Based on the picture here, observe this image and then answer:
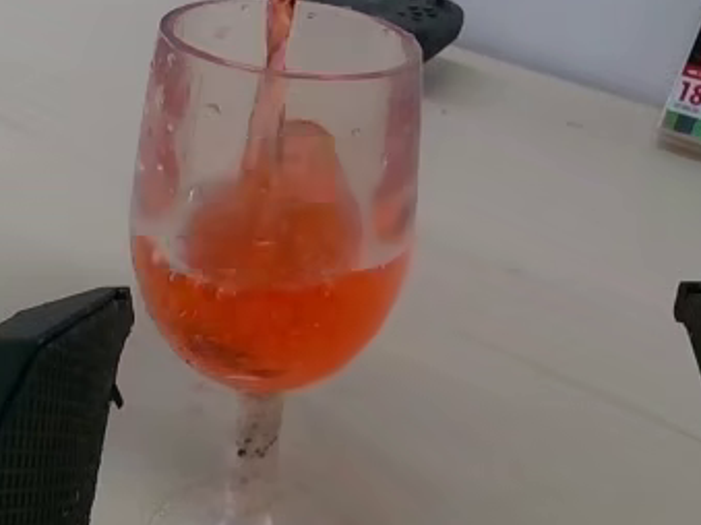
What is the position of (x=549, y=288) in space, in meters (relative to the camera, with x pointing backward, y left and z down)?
(-0.421, -0.101, 0.013)

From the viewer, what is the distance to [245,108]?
176 millimetres

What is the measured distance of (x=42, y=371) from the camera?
7.4cm

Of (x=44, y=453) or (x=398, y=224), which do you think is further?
(x=398, y=224)

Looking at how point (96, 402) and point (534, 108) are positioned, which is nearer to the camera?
point (96, 402)

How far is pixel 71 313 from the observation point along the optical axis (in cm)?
8.8

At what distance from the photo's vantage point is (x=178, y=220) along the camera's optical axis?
0.625ft

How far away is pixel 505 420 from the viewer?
0.334 metres

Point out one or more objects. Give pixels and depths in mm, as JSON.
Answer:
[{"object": "drink", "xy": [269, 298], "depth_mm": 194}]

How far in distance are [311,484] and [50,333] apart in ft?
0.739

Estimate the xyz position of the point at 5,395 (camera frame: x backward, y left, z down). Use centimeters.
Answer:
(-6.9, 2.9, 1.1)

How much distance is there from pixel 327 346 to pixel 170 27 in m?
0.089

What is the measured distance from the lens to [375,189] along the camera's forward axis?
7.68 inches

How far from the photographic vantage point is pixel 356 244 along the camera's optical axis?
197mm

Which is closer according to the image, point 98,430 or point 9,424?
point 9,424

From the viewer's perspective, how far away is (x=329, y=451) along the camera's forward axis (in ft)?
1.006

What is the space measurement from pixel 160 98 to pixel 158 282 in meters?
0.045

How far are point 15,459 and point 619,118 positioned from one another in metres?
0.637
